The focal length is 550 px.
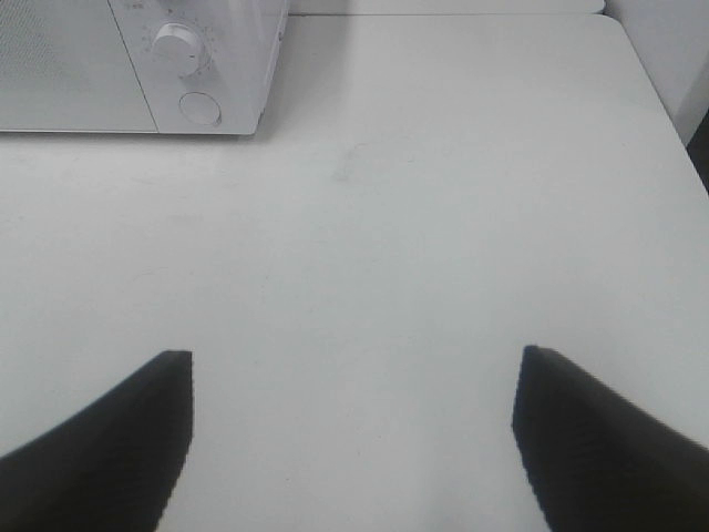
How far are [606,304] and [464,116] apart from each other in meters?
0.24

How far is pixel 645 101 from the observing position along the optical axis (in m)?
0.57

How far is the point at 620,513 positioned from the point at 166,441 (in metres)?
0.08

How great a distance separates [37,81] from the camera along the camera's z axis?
49.0cm

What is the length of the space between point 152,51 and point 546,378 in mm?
445

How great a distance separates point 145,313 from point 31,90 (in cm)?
24.5

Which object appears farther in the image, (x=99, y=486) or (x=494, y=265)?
(x=494, y=265)

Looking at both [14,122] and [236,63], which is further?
[14,122]

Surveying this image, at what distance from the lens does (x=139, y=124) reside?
1.712 feet

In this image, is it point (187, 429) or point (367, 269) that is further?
point (367, 269)

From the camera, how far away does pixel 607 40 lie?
643mm

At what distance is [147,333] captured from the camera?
0.40m

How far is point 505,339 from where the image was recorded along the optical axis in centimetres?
38.9

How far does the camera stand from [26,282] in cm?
43.4

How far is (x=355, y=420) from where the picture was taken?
35.4 centimetres

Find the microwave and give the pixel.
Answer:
(145, 67)

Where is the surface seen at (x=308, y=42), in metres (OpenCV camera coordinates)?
(-0.054, -0.237, 0.654)

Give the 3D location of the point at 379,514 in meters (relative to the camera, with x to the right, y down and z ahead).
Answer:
(0.014, 0.155, 0.318)
